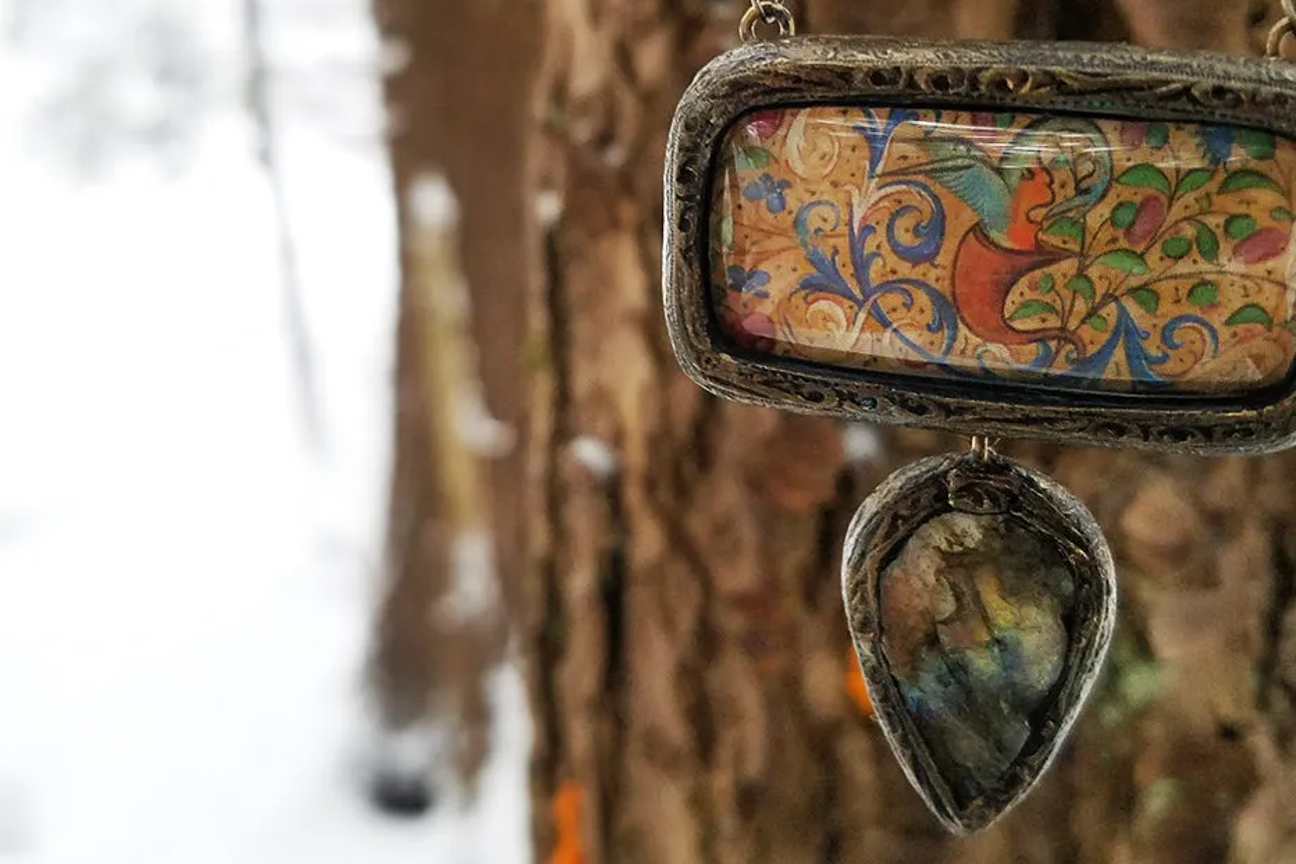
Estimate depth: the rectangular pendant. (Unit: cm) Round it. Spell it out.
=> Eleven centimetres.
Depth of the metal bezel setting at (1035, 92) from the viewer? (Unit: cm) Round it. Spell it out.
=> Ten centimetres.
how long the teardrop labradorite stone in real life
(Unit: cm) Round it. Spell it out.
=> Two centimetres.
